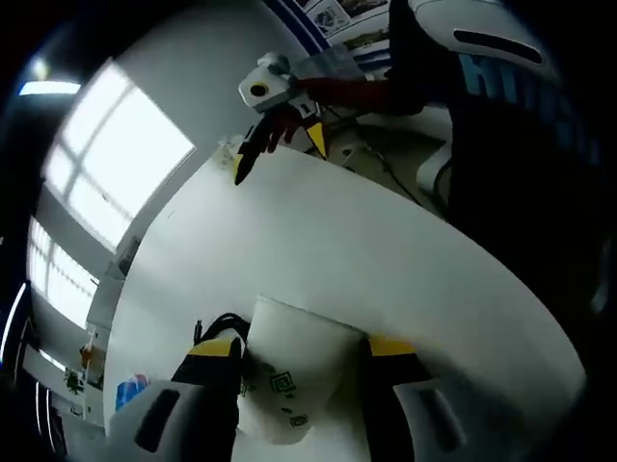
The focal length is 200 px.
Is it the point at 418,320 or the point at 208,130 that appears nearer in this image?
the point at 418,320

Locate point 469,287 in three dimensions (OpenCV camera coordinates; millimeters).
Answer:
(118, 30, 108)

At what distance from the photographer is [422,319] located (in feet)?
0.39

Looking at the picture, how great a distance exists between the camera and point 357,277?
166 millimetres

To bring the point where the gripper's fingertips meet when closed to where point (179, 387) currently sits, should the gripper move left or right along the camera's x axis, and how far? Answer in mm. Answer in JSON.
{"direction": "left", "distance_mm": 45}

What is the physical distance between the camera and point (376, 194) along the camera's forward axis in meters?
0.21

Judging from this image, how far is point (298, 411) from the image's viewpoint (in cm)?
8.0

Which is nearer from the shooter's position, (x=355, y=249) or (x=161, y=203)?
(x=355, y=249)

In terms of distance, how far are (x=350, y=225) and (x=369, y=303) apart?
0.09 m

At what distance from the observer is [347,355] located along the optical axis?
0.09 m

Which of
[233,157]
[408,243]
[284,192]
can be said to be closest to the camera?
[408,243]

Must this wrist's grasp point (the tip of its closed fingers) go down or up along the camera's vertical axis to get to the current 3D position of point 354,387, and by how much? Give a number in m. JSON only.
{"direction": "down", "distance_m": 0.022}

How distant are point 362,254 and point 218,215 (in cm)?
35.8

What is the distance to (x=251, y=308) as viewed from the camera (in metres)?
0.21

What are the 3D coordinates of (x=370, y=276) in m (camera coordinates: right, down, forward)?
(0.054, 0.026, 0.160)

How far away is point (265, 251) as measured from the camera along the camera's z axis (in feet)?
0.83

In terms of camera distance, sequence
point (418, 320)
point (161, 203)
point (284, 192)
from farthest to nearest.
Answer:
point (161, 203) → point (284, 192) → point (418, 320)

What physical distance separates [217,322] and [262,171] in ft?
1.12

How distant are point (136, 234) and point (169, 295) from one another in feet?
7.67

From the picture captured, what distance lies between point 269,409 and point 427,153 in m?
1.64

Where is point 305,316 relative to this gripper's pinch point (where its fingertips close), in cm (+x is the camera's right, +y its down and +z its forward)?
(0.3, -1.5, -2.8)

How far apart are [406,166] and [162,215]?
174.7cm

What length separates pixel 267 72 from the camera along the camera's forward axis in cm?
20.2

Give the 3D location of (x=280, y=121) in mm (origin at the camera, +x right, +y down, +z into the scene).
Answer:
(-39, -198, 284)

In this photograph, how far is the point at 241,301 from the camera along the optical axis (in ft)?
0.73

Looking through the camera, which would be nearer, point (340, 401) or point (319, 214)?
point (340, 401)

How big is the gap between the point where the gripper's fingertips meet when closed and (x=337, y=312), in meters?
0.04
